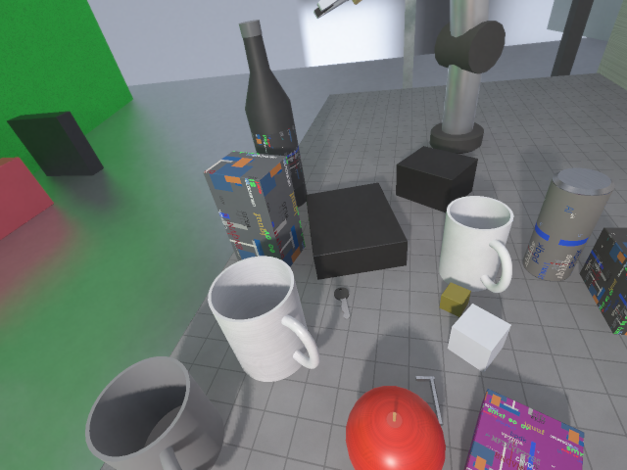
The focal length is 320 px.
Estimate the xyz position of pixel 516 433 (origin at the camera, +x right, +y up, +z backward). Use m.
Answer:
(0.164, -0.160, -0.262)

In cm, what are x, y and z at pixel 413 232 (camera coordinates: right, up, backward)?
(16.0, 0.4, -51.5)

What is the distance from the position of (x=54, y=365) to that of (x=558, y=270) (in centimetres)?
154.3

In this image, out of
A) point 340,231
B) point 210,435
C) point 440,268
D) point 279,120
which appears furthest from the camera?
point 279,120

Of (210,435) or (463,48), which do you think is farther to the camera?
(463,48)

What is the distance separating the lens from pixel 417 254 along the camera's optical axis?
1.563ft

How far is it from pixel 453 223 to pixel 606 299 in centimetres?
18.1

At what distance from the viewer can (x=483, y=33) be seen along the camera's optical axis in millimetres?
558

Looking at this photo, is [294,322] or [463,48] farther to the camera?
[463,48]

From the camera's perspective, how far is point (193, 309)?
1.303 metres

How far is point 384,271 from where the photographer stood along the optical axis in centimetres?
45.9

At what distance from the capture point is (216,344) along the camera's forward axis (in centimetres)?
40.4

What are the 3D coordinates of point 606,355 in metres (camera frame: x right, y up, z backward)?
(0.296, -0.122, -0.326)

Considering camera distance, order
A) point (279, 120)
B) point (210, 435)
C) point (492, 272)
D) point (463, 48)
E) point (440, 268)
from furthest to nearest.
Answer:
1. point (463, 48)
2. point (279, 120)
3. point (440, 268)
4. point (492, 272)
5. point (210, 435)

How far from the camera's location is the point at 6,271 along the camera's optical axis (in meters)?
1.697

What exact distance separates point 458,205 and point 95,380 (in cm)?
129.1

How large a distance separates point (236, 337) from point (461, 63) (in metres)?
0.608

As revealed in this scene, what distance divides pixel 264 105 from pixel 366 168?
11.13 inches

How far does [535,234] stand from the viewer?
39.1cm

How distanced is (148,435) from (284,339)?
16.8 centimetres

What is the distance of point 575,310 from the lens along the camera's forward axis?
0.370m

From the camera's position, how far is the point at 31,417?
1042 millimetres

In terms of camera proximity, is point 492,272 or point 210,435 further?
point 492,272
